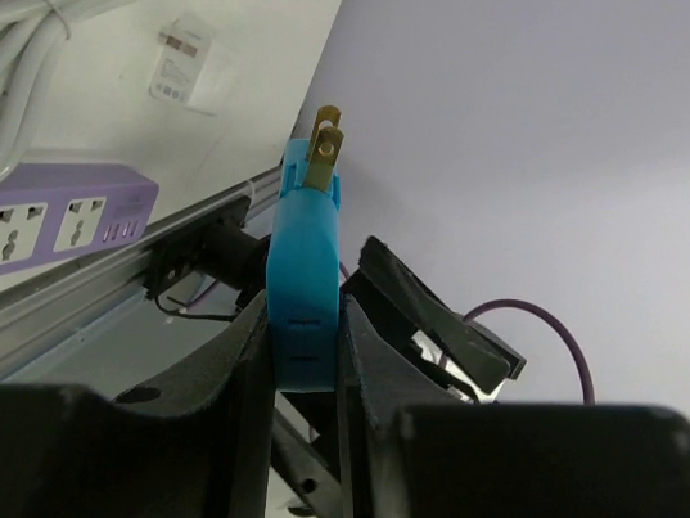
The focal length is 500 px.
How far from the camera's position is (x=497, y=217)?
0.758m

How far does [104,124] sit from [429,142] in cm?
51.6

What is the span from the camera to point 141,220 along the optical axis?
359mm

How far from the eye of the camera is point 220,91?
374mm

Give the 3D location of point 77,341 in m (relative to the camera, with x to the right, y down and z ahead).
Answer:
(-0.222, 0.068, 0.411)

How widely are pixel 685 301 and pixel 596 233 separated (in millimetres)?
162

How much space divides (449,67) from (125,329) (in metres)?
0.537

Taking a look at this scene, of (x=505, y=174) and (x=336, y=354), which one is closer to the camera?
(x=336, y=354)

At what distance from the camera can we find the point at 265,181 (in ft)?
2.288

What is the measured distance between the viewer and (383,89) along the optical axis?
73.1 cm

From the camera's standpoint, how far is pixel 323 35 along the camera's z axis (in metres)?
0.630

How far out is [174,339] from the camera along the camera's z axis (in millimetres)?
651

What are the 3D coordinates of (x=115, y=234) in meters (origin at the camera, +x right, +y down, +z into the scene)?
(-0.157, -0.017, 0.336)

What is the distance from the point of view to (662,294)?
2.428ft

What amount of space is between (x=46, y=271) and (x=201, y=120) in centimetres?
18.3

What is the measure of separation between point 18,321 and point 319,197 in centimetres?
29.2

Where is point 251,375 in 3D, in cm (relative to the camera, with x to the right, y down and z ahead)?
(-1.8, 2.2, 9.7)

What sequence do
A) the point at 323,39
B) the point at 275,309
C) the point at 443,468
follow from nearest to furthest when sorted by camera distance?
the point at 443,468
the point at 275,309
the point at 323,39

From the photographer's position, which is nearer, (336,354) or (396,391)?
(396,391)

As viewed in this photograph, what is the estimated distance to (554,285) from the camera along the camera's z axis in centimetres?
77.5

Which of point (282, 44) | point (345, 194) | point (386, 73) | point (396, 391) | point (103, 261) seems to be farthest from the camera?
point (345, 194)

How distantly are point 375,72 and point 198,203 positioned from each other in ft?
1.152

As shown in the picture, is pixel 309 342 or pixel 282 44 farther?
pixel 282 44
